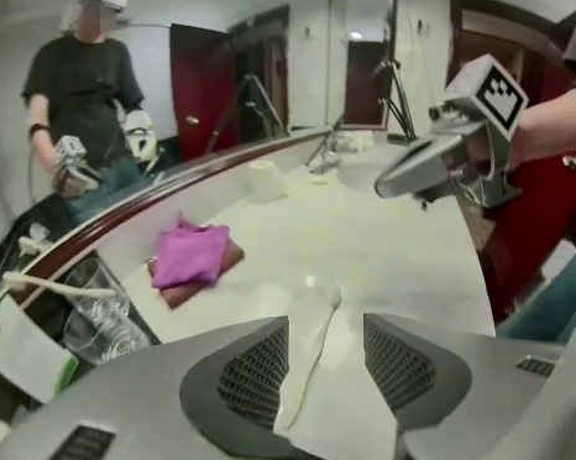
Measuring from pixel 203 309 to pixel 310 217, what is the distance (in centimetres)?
29.9

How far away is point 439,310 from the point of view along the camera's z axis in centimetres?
20.3

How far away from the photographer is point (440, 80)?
0.699 metres

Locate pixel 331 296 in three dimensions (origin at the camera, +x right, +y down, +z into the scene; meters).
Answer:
(0.063, 0.099, 0.262)

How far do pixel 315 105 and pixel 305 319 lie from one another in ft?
5.165

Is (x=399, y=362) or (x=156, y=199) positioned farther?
(x=156, y=199)

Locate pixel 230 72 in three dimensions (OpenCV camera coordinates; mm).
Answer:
(-650, -1579, 1554)

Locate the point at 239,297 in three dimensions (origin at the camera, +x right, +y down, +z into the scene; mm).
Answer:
(-77, 103, 281)

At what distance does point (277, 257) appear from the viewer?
1.129 ft

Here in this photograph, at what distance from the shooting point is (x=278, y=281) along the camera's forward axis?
298 millimetres

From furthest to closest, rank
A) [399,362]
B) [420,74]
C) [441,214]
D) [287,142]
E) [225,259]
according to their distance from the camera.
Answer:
[420,74] → [287,142] → [441,214] → [225,259] → [399,362]

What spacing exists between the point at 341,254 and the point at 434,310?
0.182 meters

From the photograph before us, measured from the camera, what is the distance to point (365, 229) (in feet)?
1.257

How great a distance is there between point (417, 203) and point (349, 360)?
1.525ft

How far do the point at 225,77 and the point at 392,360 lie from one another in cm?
227.1

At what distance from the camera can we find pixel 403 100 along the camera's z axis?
0.416 meters

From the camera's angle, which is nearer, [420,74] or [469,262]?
[469,262]

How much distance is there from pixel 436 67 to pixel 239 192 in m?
1.348

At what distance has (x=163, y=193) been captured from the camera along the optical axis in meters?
0.352

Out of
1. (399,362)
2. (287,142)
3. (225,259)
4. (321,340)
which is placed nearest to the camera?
(399,362)

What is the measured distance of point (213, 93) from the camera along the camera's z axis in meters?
1.523

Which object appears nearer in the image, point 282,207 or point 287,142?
point 282,207

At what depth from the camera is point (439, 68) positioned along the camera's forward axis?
0.668 m
